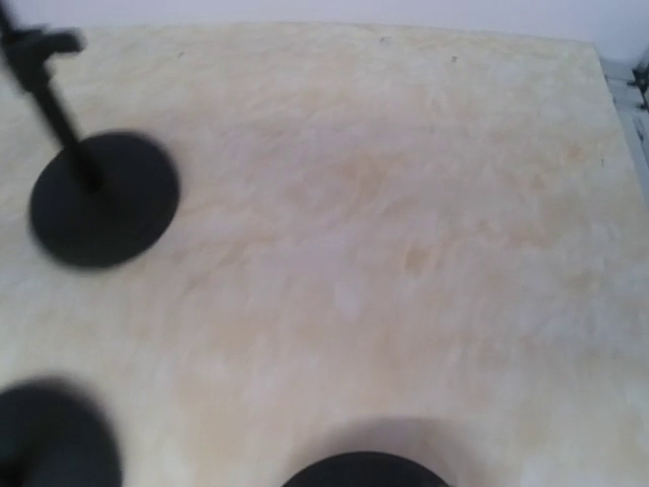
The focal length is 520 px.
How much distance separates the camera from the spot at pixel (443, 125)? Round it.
From the viewpoint of this photo, the spot at pixel (443, 125) is 0.39 m away.

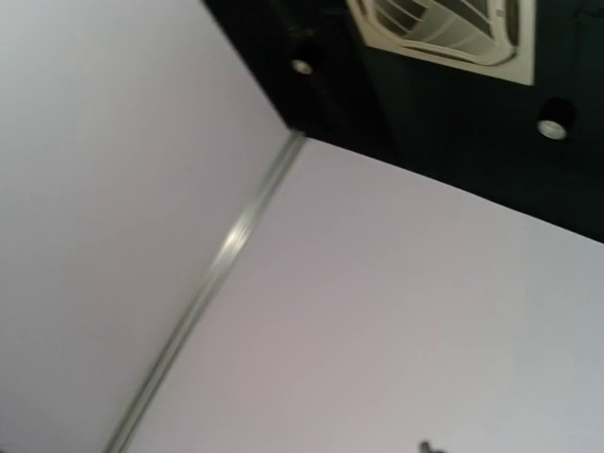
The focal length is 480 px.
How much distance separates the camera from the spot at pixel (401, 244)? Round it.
From the viewpoint of this photo, the spot at pixel (401, 244) is 0.85 m away.

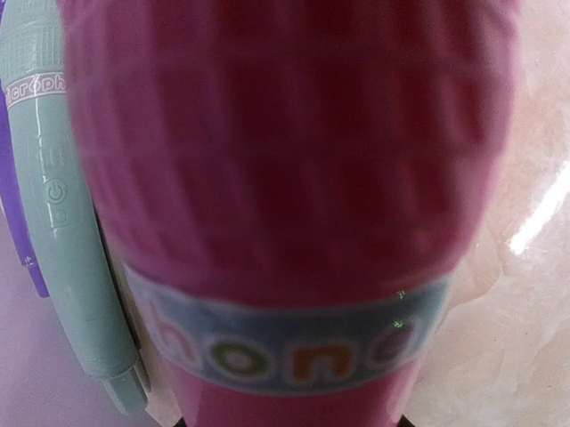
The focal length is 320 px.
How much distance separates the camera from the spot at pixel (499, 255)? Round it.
From the viewpoint of this photo, the spot at pixel (499, 255) is 0.07 m away.

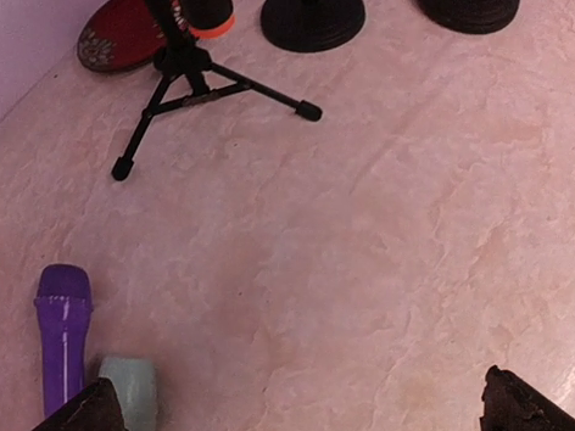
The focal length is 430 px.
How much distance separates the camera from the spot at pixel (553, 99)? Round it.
From the viewpoint of this photo, the spot at pixel (553, 99) is 0.33 m away.

